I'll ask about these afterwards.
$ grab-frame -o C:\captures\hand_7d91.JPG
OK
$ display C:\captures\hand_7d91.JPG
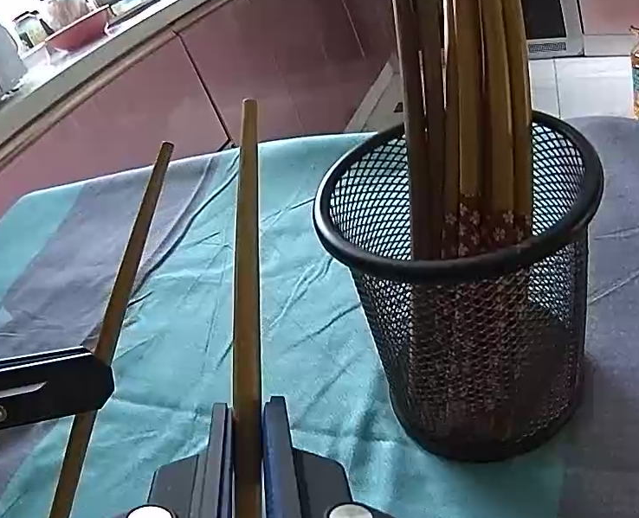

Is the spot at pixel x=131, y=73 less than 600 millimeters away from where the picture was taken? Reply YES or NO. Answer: NO
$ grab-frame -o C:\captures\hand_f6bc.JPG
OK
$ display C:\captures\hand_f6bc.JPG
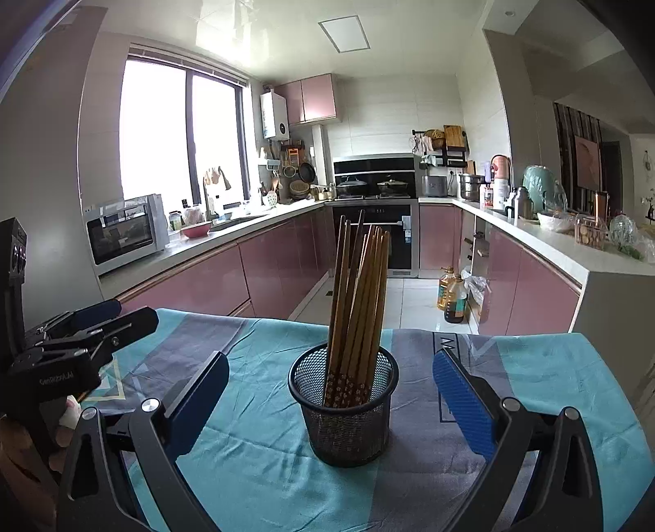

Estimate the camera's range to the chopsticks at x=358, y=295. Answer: ~222 millimeters
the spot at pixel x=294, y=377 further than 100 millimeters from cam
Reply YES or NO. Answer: YES
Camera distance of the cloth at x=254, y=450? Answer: ~205 millimeters
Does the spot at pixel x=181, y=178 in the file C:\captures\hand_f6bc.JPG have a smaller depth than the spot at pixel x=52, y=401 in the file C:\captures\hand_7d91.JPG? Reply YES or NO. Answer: NO
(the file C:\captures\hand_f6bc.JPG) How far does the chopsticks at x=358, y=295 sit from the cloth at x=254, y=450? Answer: ~189 millimeters
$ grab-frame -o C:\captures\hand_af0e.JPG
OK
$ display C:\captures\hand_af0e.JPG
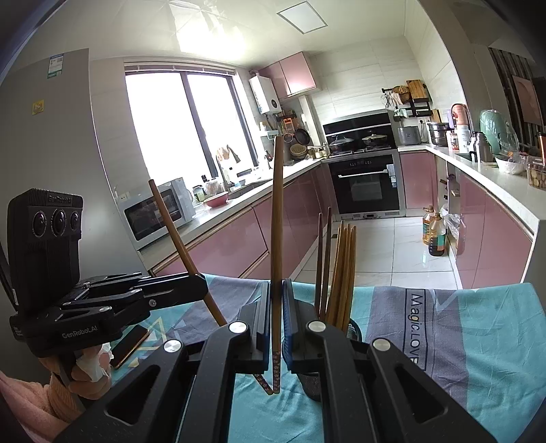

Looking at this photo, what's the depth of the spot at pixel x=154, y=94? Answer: ~1233 millimeters
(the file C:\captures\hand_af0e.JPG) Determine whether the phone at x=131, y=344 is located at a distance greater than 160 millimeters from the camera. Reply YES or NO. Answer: YES
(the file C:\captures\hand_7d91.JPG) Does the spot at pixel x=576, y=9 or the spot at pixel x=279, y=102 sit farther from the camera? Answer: The spot at pixel x=576, y=9
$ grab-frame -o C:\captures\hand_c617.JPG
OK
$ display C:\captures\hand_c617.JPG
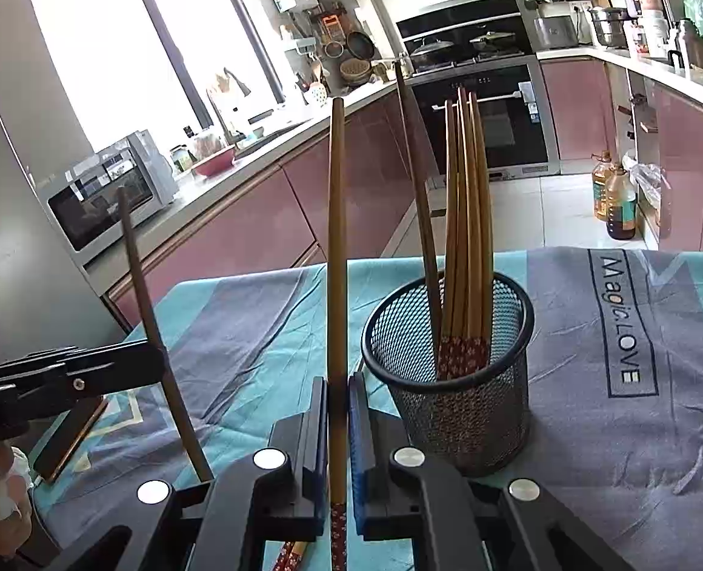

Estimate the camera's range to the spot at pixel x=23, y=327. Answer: ~441 millimeters
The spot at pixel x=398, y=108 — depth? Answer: ~2165 millimeters
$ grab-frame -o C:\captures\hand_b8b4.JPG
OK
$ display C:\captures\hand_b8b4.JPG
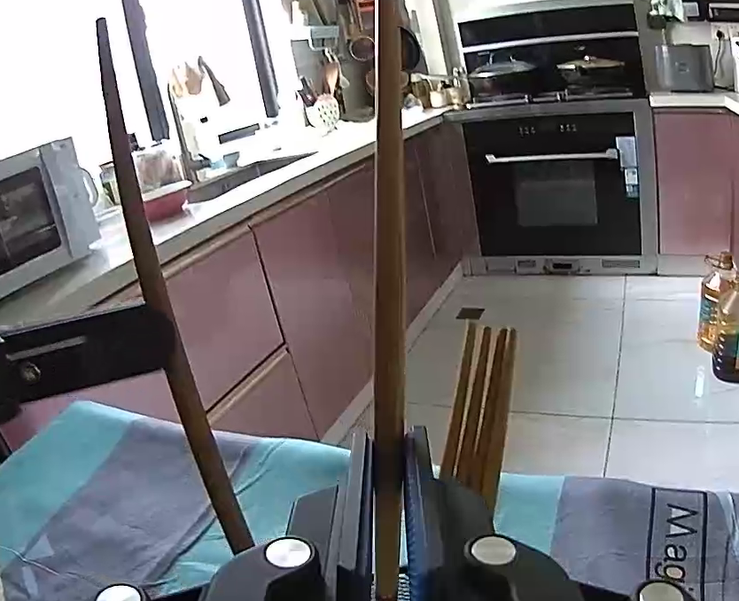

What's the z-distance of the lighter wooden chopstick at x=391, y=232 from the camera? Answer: ~118 millimeters
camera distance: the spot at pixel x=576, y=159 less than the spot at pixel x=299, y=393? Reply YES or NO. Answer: NO
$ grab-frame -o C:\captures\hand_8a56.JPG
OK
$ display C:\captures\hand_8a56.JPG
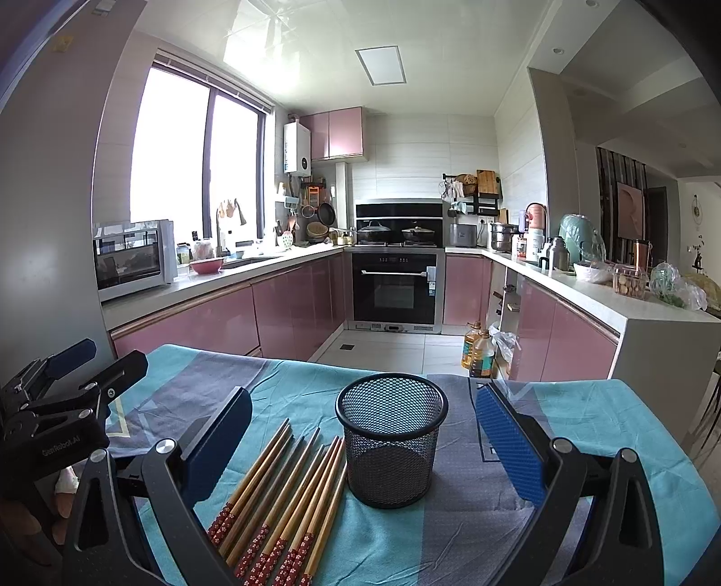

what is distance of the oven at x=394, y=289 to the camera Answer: ~2397 millimeters
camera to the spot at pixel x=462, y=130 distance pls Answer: ~2263 millimeters
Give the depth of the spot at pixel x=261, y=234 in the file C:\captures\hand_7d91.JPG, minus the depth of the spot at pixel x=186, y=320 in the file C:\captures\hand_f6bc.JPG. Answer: -132 millimeters
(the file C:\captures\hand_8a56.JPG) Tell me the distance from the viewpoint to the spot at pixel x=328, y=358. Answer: ~2046 millimeters
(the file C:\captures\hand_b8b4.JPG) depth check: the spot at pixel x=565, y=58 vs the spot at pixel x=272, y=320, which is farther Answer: The spot at pixel x=565, y=58
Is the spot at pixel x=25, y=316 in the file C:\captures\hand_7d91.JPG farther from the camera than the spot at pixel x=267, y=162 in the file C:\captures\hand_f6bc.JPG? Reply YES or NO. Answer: NO
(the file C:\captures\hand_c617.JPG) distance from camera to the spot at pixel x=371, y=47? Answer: ~2374 millimeters
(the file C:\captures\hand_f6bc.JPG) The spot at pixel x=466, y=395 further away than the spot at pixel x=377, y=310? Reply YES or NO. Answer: NO
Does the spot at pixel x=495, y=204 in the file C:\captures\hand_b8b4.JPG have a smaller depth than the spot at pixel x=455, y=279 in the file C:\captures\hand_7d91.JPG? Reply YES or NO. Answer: NO
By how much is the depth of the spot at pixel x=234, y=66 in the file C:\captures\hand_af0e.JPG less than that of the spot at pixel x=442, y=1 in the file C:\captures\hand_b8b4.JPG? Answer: 629 millimeters
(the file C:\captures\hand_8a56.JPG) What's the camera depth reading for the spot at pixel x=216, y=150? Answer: ~1550 millimeters
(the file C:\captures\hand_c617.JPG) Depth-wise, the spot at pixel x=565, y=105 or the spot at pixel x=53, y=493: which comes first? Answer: The spot at pixel x=53, y=493
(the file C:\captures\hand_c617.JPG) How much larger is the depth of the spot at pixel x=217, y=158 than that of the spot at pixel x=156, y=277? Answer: ~374 millimeters
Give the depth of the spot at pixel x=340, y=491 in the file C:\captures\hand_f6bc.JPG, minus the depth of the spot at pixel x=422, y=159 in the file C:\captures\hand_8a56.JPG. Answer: -2307 millimeters
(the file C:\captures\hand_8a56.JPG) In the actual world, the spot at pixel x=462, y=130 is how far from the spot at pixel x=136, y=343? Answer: ~3067 millimeters
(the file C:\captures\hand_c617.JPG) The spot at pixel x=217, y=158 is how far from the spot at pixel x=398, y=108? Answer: ~1456 millimeters
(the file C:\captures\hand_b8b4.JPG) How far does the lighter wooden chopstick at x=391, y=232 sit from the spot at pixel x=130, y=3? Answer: ~1941 millimeters
